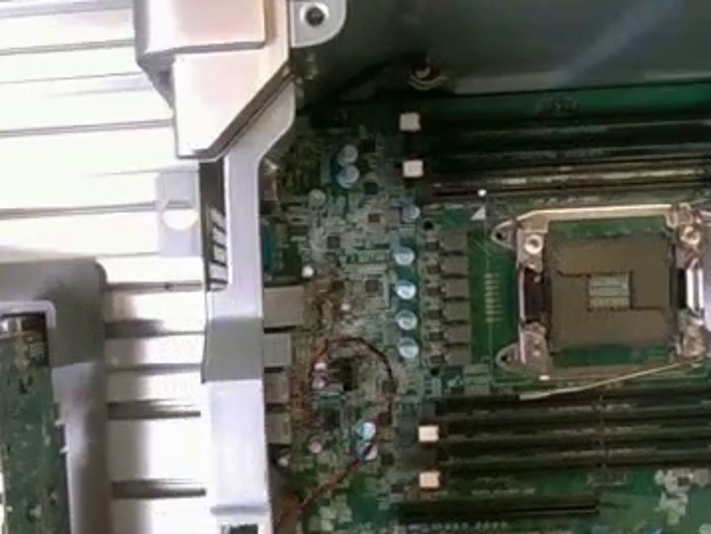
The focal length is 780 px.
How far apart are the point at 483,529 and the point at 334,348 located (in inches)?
4.25

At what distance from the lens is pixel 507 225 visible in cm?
36.7

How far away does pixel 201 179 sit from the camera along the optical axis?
22.5 centimetres

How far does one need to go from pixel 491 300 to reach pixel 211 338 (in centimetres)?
17.9

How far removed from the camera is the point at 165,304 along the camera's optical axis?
0.38 m

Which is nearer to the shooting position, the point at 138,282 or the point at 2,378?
the point at 2,378

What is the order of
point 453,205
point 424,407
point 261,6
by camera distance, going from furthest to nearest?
1. point 453,205
2. point 424,407
3. point 261,6

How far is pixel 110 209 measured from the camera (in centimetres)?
37.6

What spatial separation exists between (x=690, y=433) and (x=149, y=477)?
25.2 centimetres

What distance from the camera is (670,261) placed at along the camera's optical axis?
36.7 cm

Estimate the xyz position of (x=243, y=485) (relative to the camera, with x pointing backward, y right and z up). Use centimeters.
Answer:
(-20.5, -3.0, -5.9)

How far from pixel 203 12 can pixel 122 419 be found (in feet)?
0.74

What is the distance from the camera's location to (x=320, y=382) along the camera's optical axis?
1.142ft

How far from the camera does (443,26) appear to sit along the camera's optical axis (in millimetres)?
277

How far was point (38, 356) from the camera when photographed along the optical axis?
0.32 m

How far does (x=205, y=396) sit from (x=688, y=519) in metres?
0.26

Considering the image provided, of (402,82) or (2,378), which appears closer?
(2,378)

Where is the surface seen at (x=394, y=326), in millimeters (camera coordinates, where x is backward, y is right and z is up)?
(-360, 17, -28)

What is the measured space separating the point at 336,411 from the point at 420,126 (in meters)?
0.13

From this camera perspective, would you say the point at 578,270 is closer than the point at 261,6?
No

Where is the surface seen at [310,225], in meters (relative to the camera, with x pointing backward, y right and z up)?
(-0.362, -0.021, 0.019)

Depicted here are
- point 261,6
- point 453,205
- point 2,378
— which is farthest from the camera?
point 453,205

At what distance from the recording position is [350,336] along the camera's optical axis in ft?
1.17
